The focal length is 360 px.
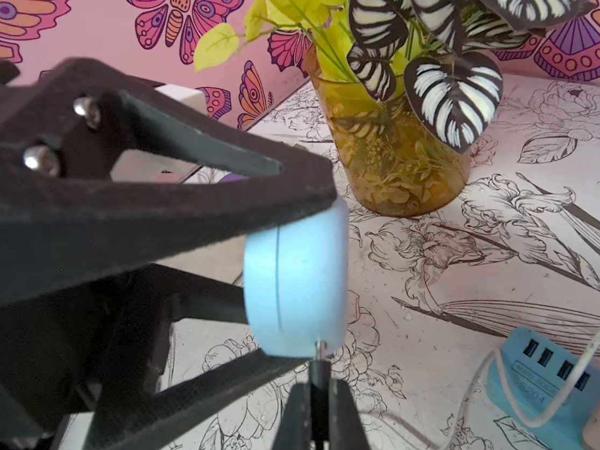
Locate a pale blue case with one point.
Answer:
(297, 283)

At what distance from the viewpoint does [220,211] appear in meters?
0.08

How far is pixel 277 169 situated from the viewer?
9.4 cm

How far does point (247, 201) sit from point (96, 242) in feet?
0.10

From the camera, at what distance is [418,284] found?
13.57 inches

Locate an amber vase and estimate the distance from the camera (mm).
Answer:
(397, 171), 368 mm

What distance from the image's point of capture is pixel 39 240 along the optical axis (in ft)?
0.21

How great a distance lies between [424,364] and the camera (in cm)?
29.9

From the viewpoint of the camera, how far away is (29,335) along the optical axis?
0.09 meters

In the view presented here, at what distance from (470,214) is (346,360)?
0.624 feet

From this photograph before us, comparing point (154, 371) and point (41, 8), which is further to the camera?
point (41, 8)

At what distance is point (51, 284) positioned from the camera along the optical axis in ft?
0.23

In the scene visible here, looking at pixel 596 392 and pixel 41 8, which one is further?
pixel 41 8

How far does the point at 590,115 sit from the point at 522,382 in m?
0.33

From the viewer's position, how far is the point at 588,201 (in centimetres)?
33.8

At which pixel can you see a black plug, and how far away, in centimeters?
(318, 366), 9.6 centimeters

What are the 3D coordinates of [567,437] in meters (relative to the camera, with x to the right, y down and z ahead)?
(0.160, 0.117, 0.217)

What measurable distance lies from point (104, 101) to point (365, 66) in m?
0.17

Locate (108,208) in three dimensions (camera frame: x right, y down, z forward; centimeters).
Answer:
(-3.5, -0.3, 6.9)

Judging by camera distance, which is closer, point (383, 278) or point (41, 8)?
point (383, 278)
